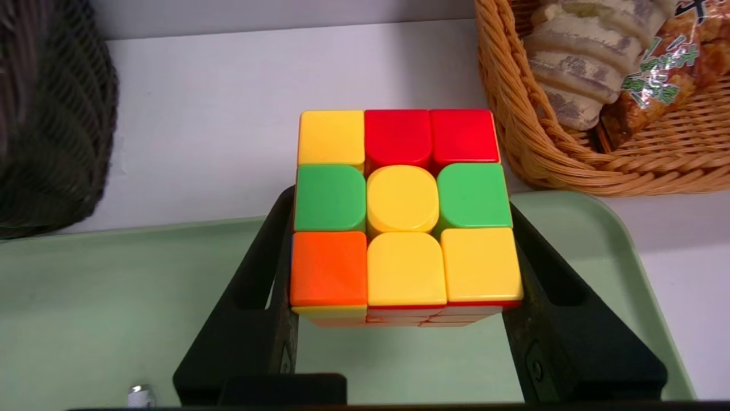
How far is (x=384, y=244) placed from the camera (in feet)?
0.311

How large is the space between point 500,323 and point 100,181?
0.846 feet

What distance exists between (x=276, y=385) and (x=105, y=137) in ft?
0.802

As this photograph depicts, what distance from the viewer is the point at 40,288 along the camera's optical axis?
8.31 inches

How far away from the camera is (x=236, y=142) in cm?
25.6

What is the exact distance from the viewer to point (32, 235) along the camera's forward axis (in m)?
0.215

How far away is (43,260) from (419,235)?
23.8cm

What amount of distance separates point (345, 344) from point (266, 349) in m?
0.133

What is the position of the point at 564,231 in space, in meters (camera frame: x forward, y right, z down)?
(0.227, 0.125, 0.015)

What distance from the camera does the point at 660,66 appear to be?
0.208 m

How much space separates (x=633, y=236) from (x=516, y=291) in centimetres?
19.1

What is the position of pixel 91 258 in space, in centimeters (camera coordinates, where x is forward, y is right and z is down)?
(21.8, -16.4, 3.1)

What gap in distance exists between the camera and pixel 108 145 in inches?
9.59

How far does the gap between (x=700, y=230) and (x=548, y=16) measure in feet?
0.545

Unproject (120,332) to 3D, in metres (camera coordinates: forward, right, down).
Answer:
(0.201, -0.135, 0.069)

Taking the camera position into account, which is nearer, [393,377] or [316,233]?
[316,233]

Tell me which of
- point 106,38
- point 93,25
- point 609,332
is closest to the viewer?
point 609,332

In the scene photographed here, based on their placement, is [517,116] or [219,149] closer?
[517,116]

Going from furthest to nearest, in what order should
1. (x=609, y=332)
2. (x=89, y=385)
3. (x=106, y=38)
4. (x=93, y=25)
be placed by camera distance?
(x=106, y=38)
(x=93, y=25)
(x=89, y=385)
(x=609, y=332)

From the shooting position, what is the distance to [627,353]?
7.5 cm

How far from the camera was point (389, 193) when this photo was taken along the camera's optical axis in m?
0.100

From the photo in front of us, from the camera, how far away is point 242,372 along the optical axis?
2.77 inches

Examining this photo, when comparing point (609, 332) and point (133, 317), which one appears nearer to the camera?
point (609, 332)
